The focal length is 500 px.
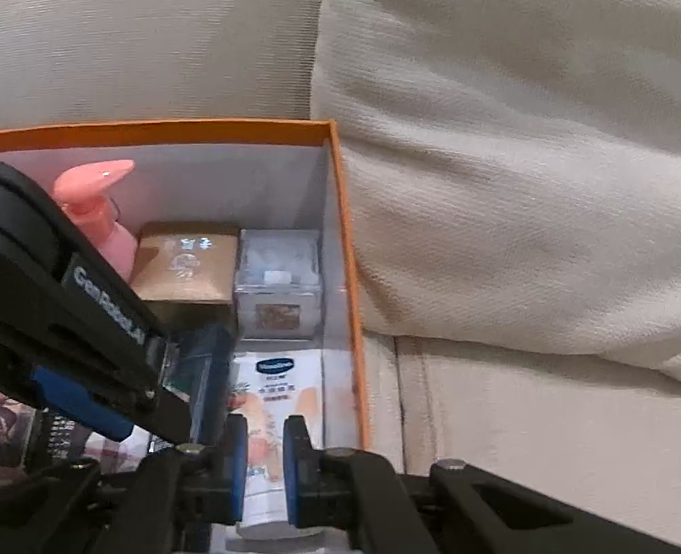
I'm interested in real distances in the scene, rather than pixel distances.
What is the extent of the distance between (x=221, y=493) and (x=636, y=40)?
0.352 metres

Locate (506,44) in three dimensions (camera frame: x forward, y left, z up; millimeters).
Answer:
(284, -108, 145)

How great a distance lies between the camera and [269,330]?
0.286 m

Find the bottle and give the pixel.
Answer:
(275, 414)

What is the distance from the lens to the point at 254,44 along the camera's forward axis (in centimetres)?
37.9

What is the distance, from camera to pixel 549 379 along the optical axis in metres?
0.290

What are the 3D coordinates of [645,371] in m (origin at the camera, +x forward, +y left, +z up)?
(0.305, -0.216, -0.060)

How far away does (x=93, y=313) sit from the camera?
115mm

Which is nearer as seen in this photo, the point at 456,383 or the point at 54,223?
the point at 54,223

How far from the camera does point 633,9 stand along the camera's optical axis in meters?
0.260

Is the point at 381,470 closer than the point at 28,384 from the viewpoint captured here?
Yes

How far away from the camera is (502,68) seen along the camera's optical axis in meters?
0.288

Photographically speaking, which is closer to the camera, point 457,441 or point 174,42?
point 457,441

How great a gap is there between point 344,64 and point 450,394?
21.4 cm

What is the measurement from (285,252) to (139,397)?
0.512 feet

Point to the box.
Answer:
(346, 269)

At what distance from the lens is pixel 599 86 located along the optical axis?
0.934ft

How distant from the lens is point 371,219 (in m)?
0.314

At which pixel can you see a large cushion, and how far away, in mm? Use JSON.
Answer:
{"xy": [572, 118], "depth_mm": 287}

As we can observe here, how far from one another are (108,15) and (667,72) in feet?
1.402
